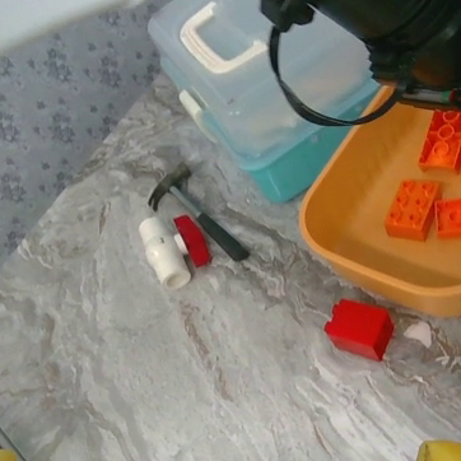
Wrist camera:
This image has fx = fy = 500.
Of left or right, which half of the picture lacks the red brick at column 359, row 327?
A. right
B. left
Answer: B.
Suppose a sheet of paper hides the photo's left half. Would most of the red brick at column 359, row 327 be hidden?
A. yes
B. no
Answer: B.
